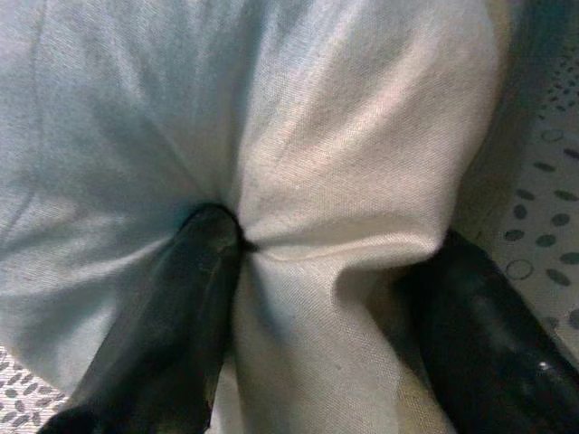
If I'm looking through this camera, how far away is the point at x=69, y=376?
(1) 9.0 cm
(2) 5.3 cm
1
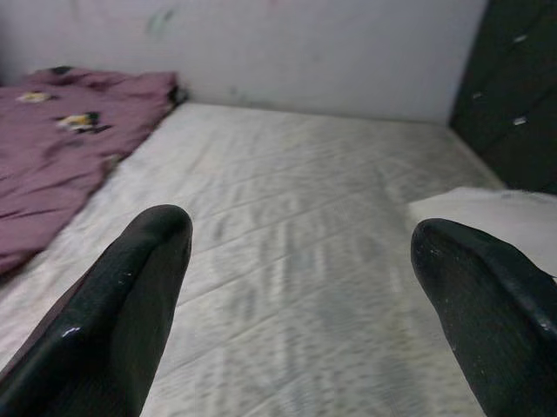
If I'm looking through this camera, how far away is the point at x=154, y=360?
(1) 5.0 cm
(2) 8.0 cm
2
